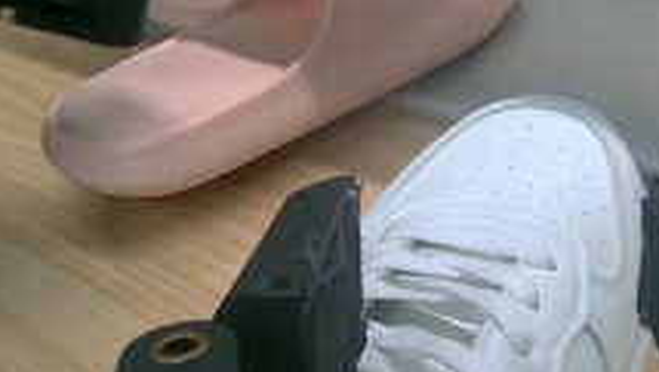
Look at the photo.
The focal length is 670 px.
How much farther into the scene does the surface at x=657, y=127 lie than the surface at x=189, y=336? No need to be exact. Answer: 20 cm
How far away does the surface at x=300, y=244 sit from the point where this was shot? No need to be exact. Answer: 9 cm
What distance separates the surface at x=312, y=238 from the camera? No need to be exact. Answer: 9 cm
distance from camera to the surface at x=651, y=281? No need to be exact. Answer: 9 cm
